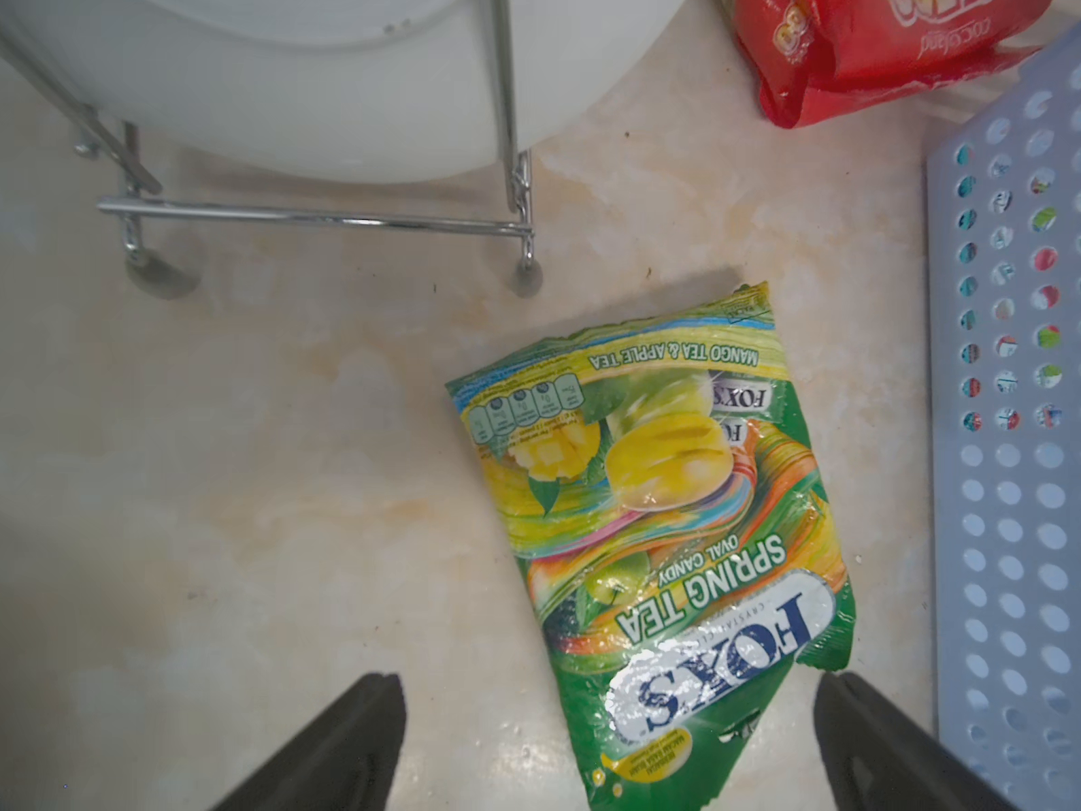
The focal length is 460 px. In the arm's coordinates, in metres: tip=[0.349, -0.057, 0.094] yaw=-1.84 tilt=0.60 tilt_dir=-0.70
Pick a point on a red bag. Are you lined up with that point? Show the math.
Red bag: at (841, 52)
Where the gripper would land if it went straight down: (541, 591)
Error right in the picture ≈ 0.100 m
Error up in the picture ≈ 0.179 m
Picture right, in the arm's axes = (cos(yaw), sin(yaw)) = (cos(-1.84), sin(-1.84)) = (-0.266, -0.964)
Picture up, in the arm's axes = (-sin(yaw), cos(yaw)) = (0.964, -0.266)
Move = error right × picture right + error up × picture up = 0.100 × (-0.266, -0.964) + 0.179 × (0.964, -0.266) = (0.146, -0.144) m
Target = tip + move = (0.349, -0.057) + (0.146, -0.144) = (0.495, -0.201) m
Length of the move = √(0.146² + (-0.144)²) = 0.205 m
Lined up (within 0.02 m)? 0.205 ≥ 0.02, so no
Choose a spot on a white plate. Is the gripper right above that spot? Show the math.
White plate: at (319, 86)
Where the gripper would land if it went straight down: (541, 591)
Error right in the picture ≈ -0.057 m
Error up in the picture ≈ 0.116 m
Picture right, in the arm's axes = (cos(yaw), sin(yaw)) = (cos(-1.84), sin(-1.84)) = (-0.266, -0.964)
Picture up, in the arm's axes = (-sin(yaw), cos(yaw)) = (0.964, -0.266)
Move = error right × picture right + error up × picture up = -0.057 × (-0.266, -0.964) + 0.116 × (0.964, -0.266) = (0.127, 0.024) m
Target = tip + move = (0.349, -0.057) + (0.127, 0.024) = (0.476, -0.033) m
Length of the move = √(0.127² + 0.024²) = 0.129 m
Lined up (within 0.02 m)? 0.129 ≥ 0.02, so no
